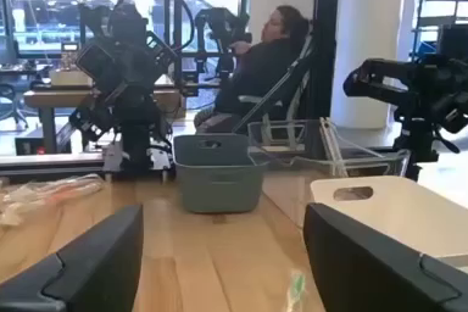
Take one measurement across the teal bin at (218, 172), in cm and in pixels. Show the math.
Physical span ≈ 12.6 cm
Edge pixels: (177, 173), (262, 173)
Span in pixels = 262 − 177 = 85 px
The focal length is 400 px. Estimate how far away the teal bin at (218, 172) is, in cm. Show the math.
Distance from the camera = focal length × physical span / span in pixels = 400 × 12.6 / 85 = 59.3 cm
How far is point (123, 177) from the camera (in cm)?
76.2
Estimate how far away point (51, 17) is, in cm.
408.3
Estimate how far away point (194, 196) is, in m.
0.593
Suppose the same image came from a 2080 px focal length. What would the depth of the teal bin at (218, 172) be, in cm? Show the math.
Distance from the camera = focal length × physical span / span in pixels = 2080 × 12.6 / 85 = 308.3 cm
